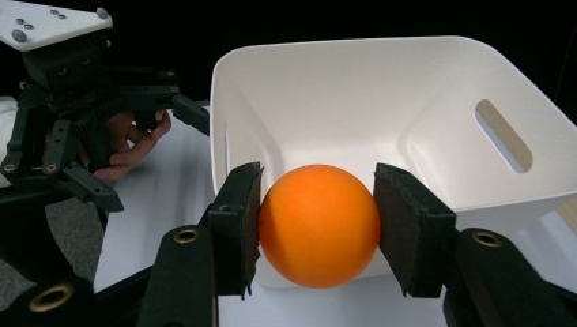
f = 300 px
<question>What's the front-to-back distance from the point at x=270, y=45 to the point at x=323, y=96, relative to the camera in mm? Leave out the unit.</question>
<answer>58</answer>
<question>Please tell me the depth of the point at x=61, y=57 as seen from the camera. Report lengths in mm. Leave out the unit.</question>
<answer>202</answer>
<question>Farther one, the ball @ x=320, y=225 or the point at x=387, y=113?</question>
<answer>point at x=387, y=113</answer>
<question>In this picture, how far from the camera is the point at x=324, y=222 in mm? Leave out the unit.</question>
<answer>83</answer>
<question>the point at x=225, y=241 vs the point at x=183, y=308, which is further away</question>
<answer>point at x=225, y=241</answer>
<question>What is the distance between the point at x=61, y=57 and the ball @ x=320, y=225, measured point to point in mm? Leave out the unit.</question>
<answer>223</answer>
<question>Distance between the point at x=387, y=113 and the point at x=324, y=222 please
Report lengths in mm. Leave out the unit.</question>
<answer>305</answer>
